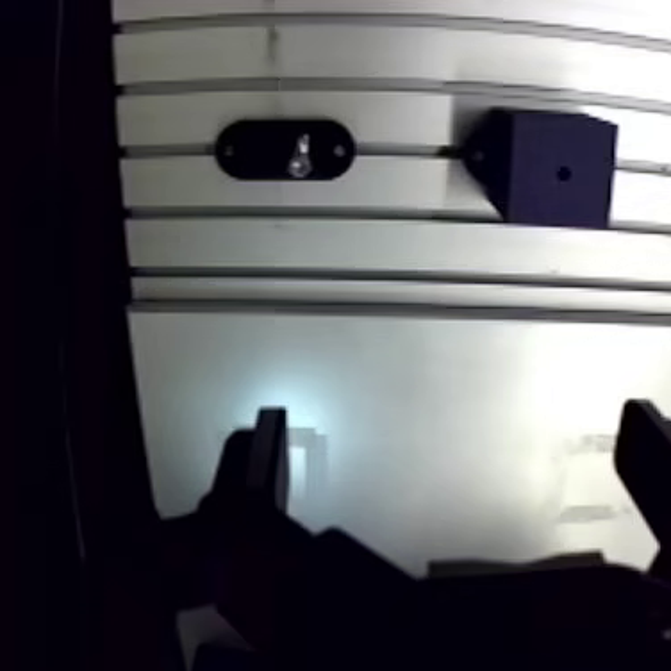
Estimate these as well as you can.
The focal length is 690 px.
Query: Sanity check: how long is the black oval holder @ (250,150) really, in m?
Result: 0.105
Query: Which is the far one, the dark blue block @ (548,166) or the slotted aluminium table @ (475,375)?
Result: slotted aluminium table
